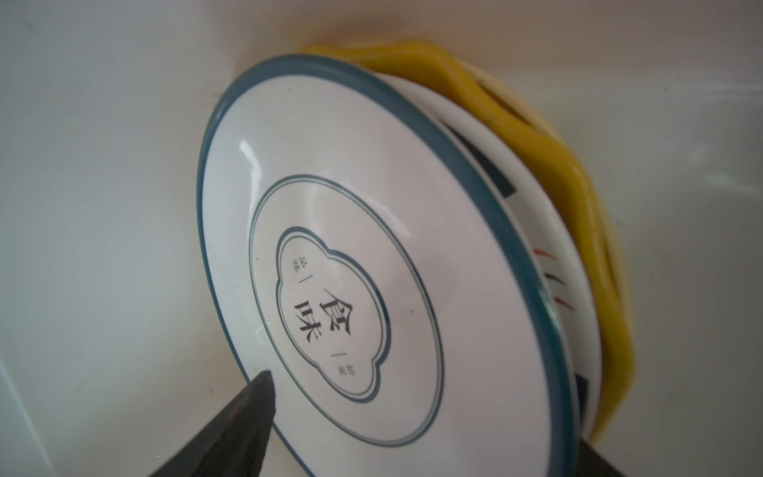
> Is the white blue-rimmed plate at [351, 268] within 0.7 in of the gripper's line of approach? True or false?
False.
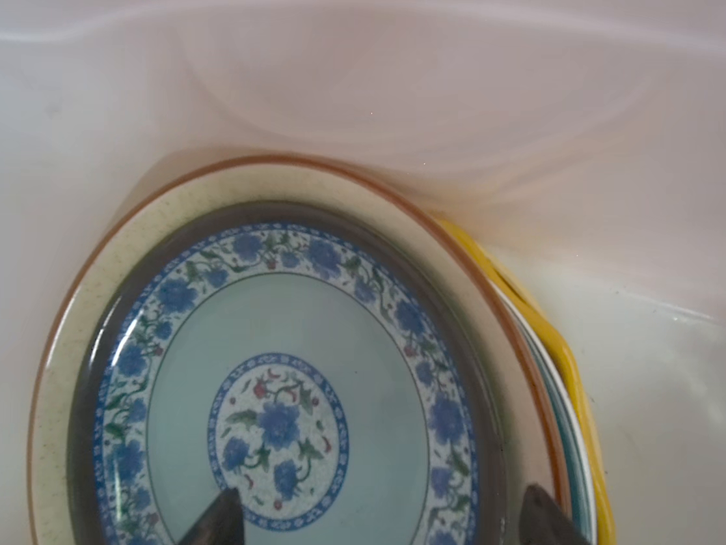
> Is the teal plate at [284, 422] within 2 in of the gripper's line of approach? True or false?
True.
